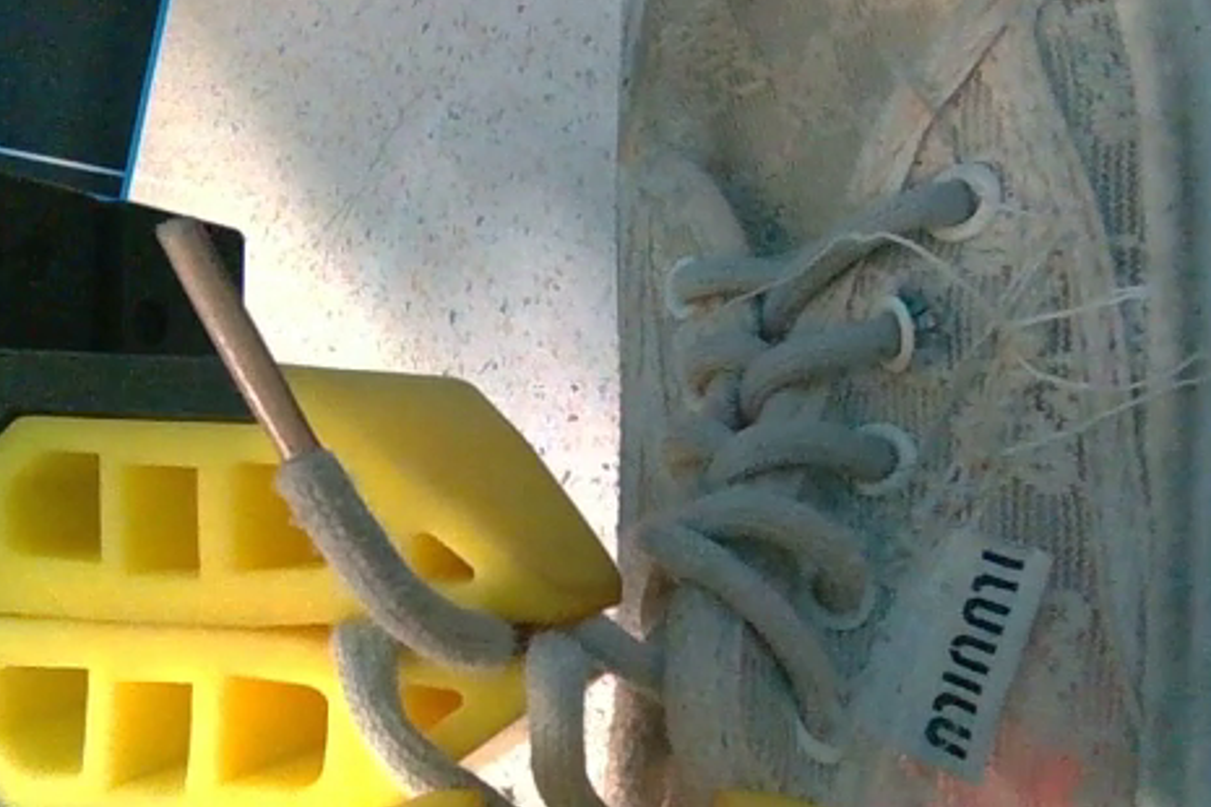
Q: Is the small white label narrow enough to go between the gripper's fingers at their full opening of 3.4 centimetres? (Y/N)
A: Y
Q: Starting from the small white label, which way in the image do you go to reach the small whitish-grey fabric sneaker: up or down?
A: up
